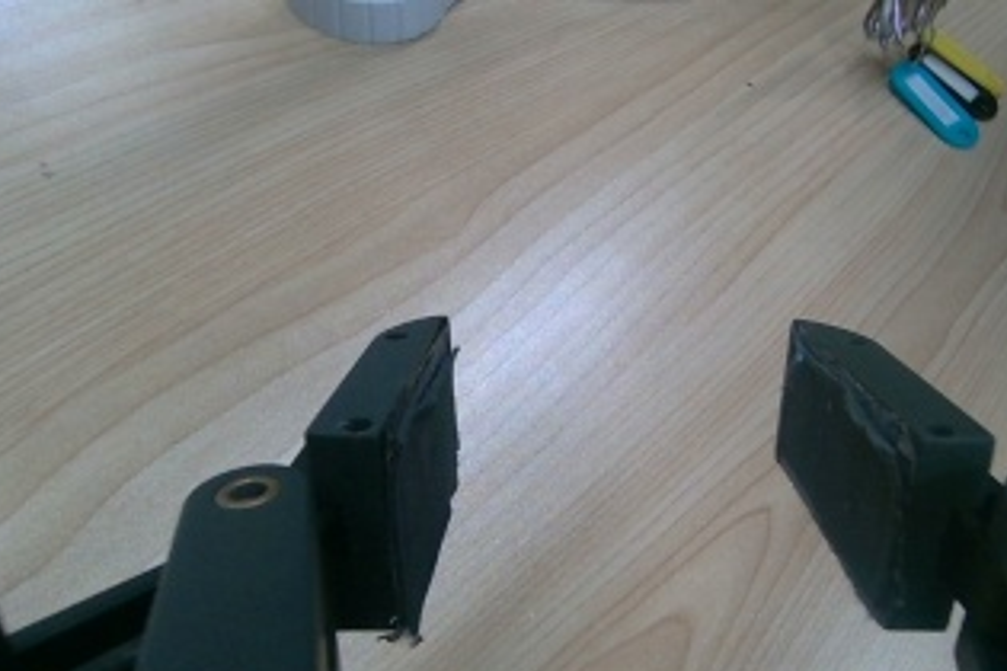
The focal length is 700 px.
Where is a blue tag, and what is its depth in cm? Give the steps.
Location: (915, 87)
Opposite edges: (895, 66), (975, 145)
Apparent size = √((975 − 895)² + (145 − 66)²) = 112 px
Physical size ≈ 4.7 cm
Distance = focal length × physical size / apparent size = 700 × 4.7 / 112 = 29.4 cm
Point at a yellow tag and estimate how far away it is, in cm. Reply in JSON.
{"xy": [944, 46], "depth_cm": 29.7}
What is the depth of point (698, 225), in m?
0.237
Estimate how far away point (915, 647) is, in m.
0.182
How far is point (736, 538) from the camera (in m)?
0.186
